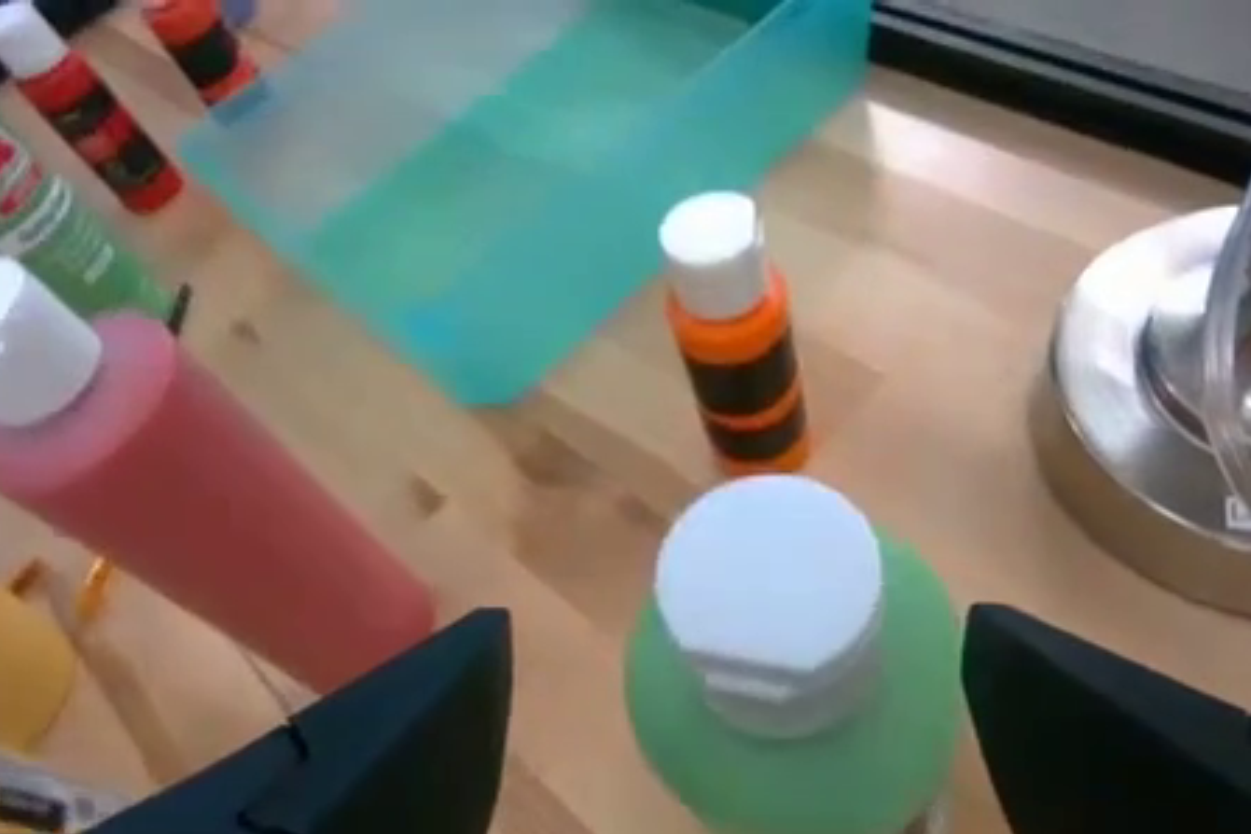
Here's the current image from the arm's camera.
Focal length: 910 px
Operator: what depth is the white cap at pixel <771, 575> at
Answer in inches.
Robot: 4.3in.
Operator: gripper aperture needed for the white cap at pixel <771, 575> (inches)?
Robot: 1.0in.
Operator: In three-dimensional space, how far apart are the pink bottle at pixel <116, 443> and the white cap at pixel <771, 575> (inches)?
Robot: 5.9in.
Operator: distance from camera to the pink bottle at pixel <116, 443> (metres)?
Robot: 0.186m.
